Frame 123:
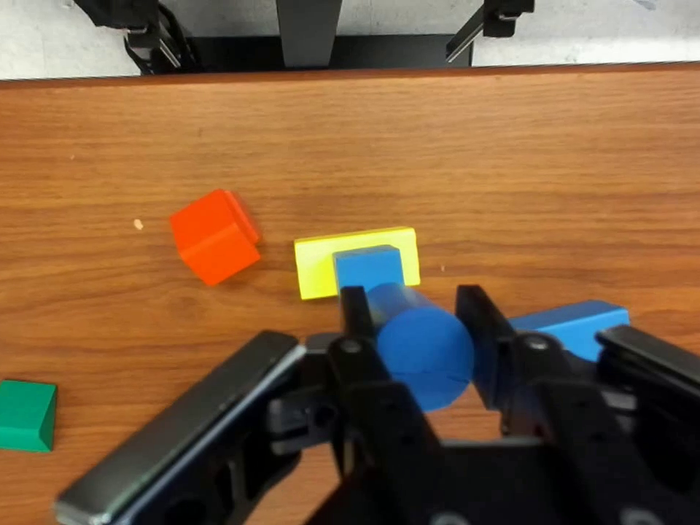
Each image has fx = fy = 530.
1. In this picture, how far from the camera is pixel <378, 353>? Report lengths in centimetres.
12.7 centimetres.
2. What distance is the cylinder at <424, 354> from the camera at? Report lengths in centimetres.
15.3 centimetres.
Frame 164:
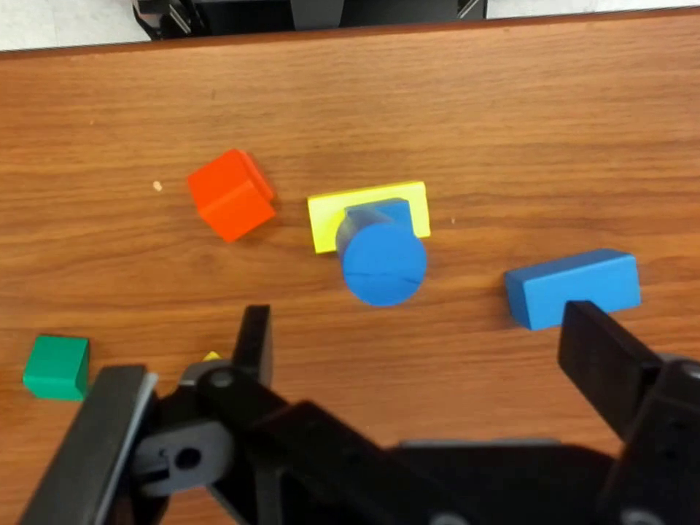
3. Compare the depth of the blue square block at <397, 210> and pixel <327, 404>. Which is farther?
Pixel <327, 404>.
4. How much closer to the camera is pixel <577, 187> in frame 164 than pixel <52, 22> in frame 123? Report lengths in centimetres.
65.3 centimetres.
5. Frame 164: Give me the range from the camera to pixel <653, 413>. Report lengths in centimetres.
10.0 centimetres.
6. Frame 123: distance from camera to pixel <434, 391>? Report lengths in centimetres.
15.4 centimetres.
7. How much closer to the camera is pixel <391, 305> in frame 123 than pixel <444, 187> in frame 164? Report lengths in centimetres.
14.7 centimetres.
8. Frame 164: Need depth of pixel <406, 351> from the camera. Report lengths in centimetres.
32.9 centimetres.
